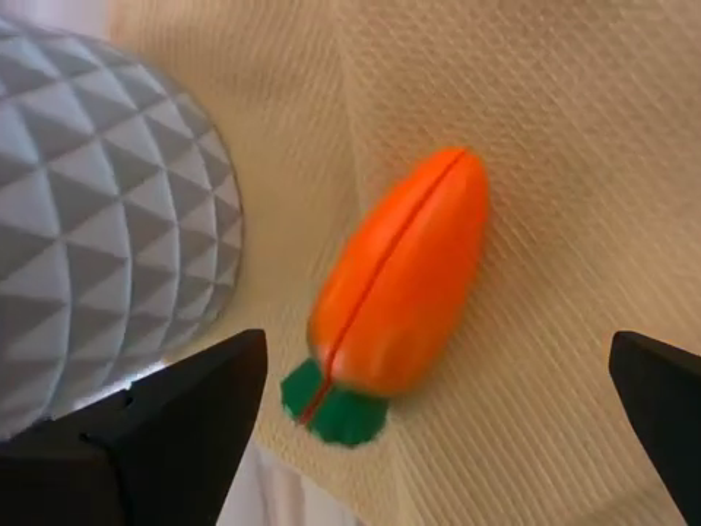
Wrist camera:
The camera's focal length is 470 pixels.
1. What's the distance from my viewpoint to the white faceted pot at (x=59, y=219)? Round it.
Approximately 0.12 m.
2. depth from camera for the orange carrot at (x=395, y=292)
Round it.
The orange carrot at (x=395, y=292) sits about 0.13 m away.
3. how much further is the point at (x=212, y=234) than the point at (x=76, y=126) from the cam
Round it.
It's 0.03 m deeper.
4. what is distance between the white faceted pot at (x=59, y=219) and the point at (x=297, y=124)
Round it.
I'd say 0.09 m.
